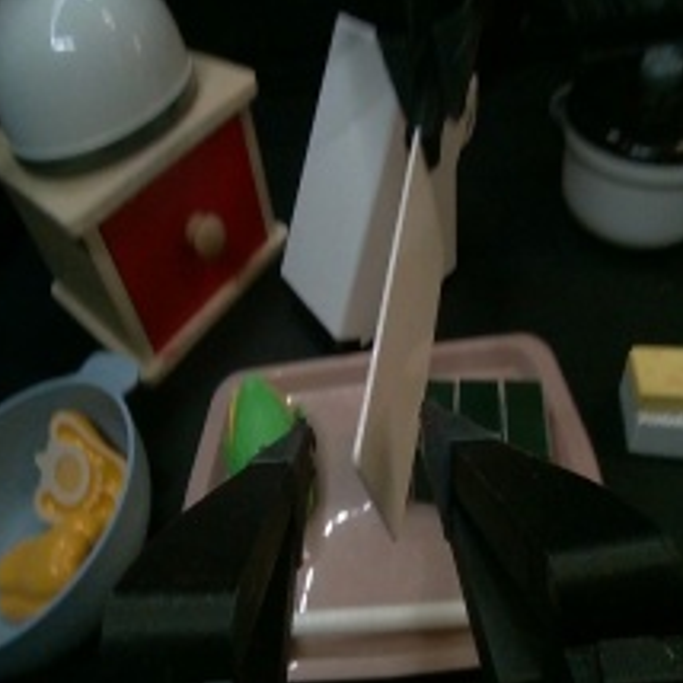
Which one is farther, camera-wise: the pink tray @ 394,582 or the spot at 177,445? The spot at 177,445
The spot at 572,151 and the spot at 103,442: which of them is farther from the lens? The spot at 572,151
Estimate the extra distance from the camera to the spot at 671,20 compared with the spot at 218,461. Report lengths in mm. 177 mm
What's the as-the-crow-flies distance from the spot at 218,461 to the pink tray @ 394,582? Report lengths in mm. 113 mm
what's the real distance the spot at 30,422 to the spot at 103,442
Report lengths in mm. 44 mm
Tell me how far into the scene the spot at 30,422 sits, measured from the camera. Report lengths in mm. 283 mm
